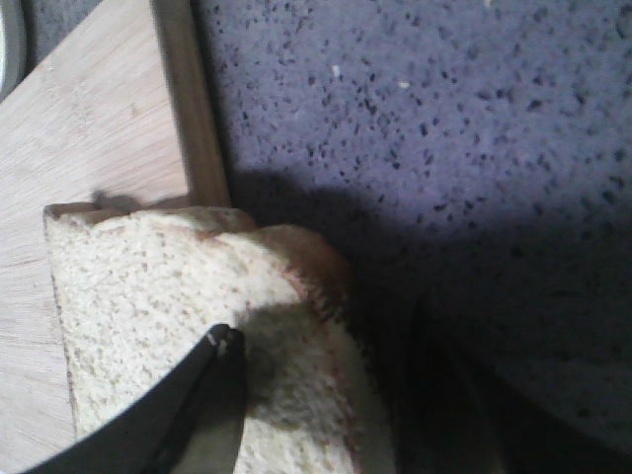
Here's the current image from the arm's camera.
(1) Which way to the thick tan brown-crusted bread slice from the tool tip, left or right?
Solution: left
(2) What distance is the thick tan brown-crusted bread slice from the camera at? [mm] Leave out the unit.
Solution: 148
